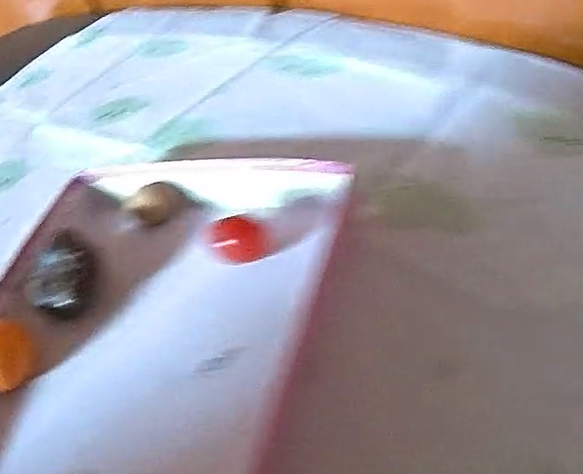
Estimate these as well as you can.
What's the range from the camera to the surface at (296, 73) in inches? 17.2 inches
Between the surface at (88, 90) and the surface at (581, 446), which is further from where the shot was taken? The surface at (88, 90)
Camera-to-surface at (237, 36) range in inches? 20.6 inches
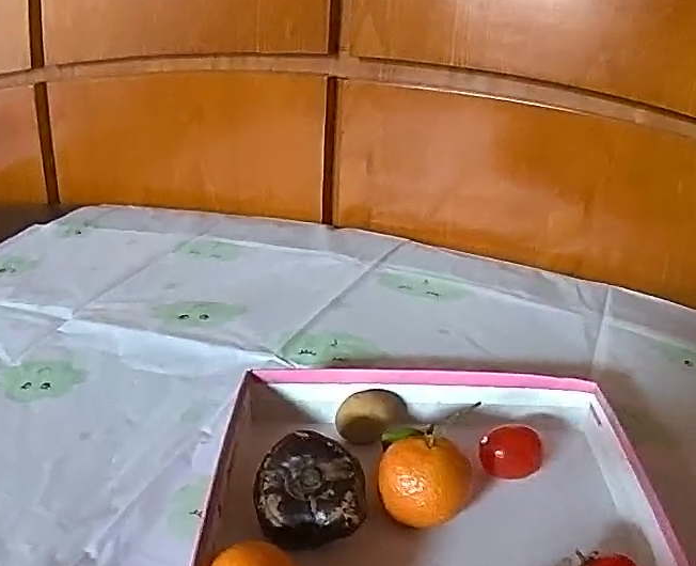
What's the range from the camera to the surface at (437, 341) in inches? 17.0 inches
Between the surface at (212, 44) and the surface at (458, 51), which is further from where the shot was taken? The surface at (212, 44)
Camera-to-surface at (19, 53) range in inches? 28.5 inches
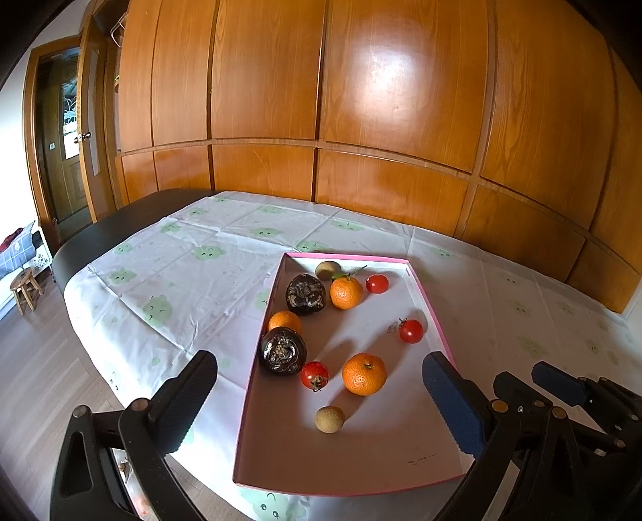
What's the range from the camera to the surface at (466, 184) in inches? 18.3 inches
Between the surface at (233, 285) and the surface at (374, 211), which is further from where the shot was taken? The surface at (374, 211)
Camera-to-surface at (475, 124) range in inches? 14.9 inches
